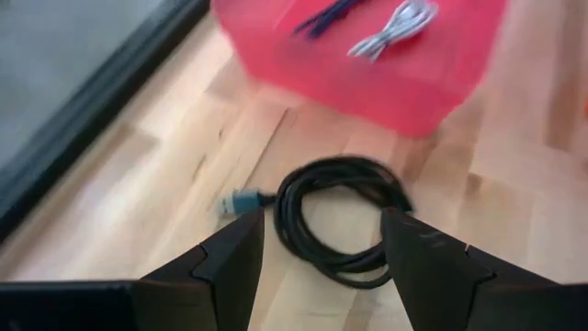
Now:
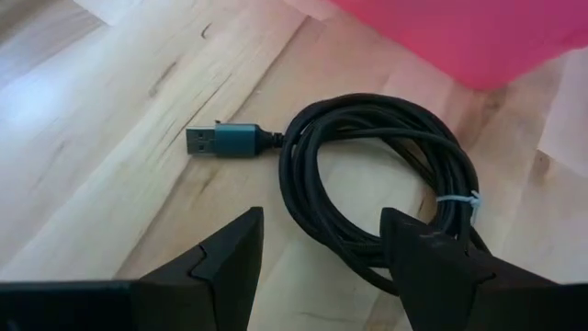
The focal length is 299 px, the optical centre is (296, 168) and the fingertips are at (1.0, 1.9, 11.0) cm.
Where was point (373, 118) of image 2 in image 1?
[335, 173]
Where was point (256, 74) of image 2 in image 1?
[256, 154]
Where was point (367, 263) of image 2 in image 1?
[339, 270]
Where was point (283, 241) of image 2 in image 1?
[284, 269]
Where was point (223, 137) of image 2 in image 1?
[238, 199]
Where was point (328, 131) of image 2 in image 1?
[305, 186]
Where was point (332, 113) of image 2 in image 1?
[306, 175]
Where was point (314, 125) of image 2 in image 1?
[294, 184]
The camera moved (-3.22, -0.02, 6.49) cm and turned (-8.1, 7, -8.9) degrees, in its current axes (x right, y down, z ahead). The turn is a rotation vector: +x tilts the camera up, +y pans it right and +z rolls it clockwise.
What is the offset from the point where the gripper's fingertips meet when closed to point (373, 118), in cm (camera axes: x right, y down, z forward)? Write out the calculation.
In image 1: (335, 173)
Lens distortion: small
Corrected for the turn = (335, 173) rotated by (8.1, -7, 8.9) degrees = (301, 134)
Parallax in x = 301 - 373 = -72 px
Pixels from centre = 301 - 296 = 5 px
Depth = (focal length * move right - pixels from centre * move ahead) / parallax = (299 * (-3.22) - 5 * 6.49) / (-72) = (-962.78 - 32.45) / (-72) = -995.23 / (-72) = 13.8 cm
Right of the camera = (x - centre x) * depth / focal length = (373 - 296) * 13.8 / 299 = 3.6 cm
Down from the camera = (y - centre y) * depth / focal length = (118 - 168) * 13.8 / 299 = -2.3 cm
From the fingertips = (right, down, depth) - fingertips = (3.6, -2.3, 13.8) - (1.0, 1.9, 11.0) = (2.6, -4.2, 2.8) cm
Between the fingers? no
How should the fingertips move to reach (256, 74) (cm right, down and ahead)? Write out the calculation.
In image 1: (256, 154)
Lens distortion: small
Corrected for the turn = (256, 154) rotated by (8.1, -7, 8.9) degrees = (223, 101)
Parallax in x = 223 - 256 = -33 px
Pixels from centre = 223 - 296 = -73 px
Depth = (focal length * move right - pixels from centre * move ahead) / parallax = (299 * (-3.22) - (-73) * 6.49) / (-33) = (-962.78 - (-473.77)) / (-33) = -489.01 / (-33) = 14.8 cm
Right of the camera = (x - centre x) * depth / focal length = (256 - 296) * 14.8 / 299 = -2.0 cm
Down from the camera = (y - centre y) * depth / focal length = (74 - 168) * 14.8 / 299 = -4.7 cm
From the fingertips = (right, down, depth) - fingertips = (-2.0, -4.7, 14.8) - (1.0, 1.9, 11.0) = (-3.0, -6.6, 3.8) cm
Between the fingers? no
